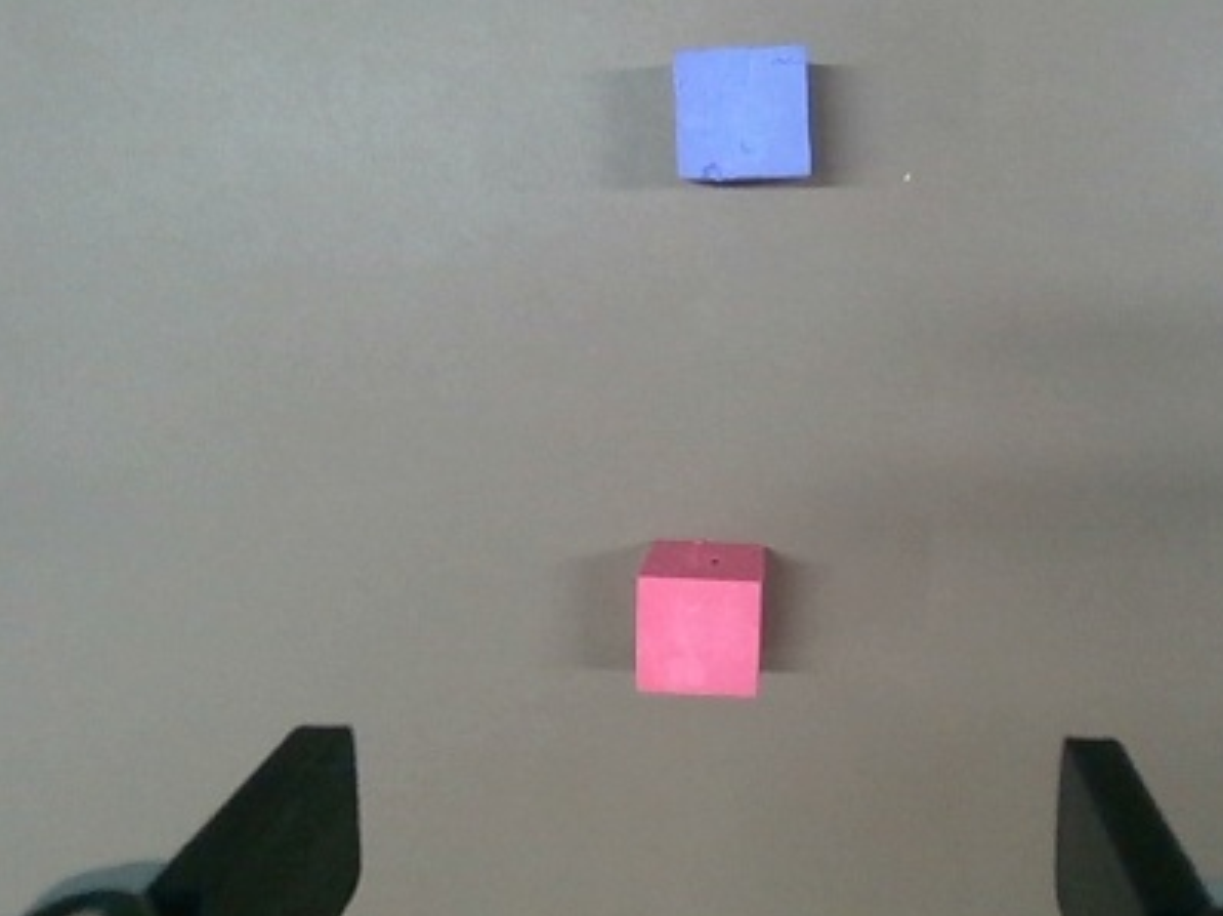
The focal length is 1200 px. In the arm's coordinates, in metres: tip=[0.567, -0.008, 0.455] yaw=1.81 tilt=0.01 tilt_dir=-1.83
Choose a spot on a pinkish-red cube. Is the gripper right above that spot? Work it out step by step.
Pinkish-red cube: pixel (696, 585)
Spot straight below the gripper: (771, 398)
Gap right in the image ≈ -0.038 m
Gap up in the image ≈ -0.083 m
Image right, in the arm's axes = (cos(yaw), sin(yaw)) = (cos(1.81), sin(1.81)) = (-0.237, 0.972)
Image up, in the arm's axes = (-sin(yaw), cos(yaw)) = (-0.972, -0.237)
Move = gap right × image right + gap up × image up = -0.038 × (-0.237, 0.972) + (-0.083) × (-0.972, -0.237) = (0.090, -0.017) m
Goal = tip + move = (0.567, -0.008) + (0.090, -0.017) = (0.657, -0.025) m
Length of the move = √(0.090² + (-0.017)²) = 0.092 m
Lined up (within 0.02 m)? 0.092 ≥ 0.02, so no
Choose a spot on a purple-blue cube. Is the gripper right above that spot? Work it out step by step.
Purple-blue cube: pixel (745, 96)
Spot straight below the gripper: (771, 398)
Gap right in the image ≈ -0.007 m
Gap up in the image ≈ 0.148 m
Image right, in the arm's axes = (cos(yaw), sin(yaw)) = (cos(1.81), sin(1.81)) = (-0.237, 0.972)
Image up, in the arm's axes = (-sin(yaw), cos(yaw)) = (-0.972, -0.237)
Move = gap right × image right + gap up × image up = -0.007 × (-0.237, 0.972) + 0.148 × (-0.972, -0.237) = (-0.142, -0.042) m
Goal = tip + move = (0.567, -0.008) + (-0.142, -0.042) = (0.425, -0.050) m
Length of the move = √((-0.142)² + (-0.042)²) = 0.148 m
Lined up (within 0.02 m)? 0.148 ≥ 0.02, so no
